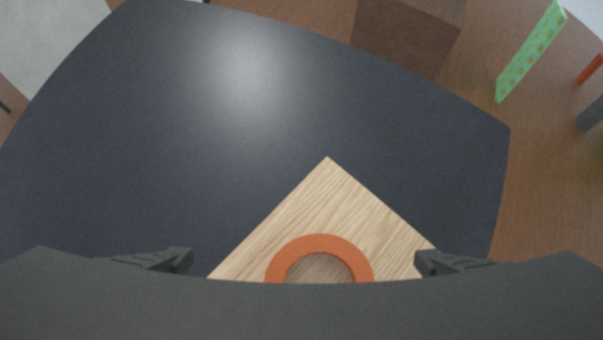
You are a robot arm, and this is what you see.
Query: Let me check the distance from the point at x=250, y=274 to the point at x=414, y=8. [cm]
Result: Roughly 117.1 cm.
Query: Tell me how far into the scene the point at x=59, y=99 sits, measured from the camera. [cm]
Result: Roughly 39.6 cm.
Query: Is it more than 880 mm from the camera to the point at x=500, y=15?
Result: Yes.
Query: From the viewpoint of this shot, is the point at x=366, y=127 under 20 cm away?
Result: No.
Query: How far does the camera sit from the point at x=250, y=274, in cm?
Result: Roughly 28.6 cm.
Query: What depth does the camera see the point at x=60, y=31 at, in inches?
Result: Roughly 39.6 in.
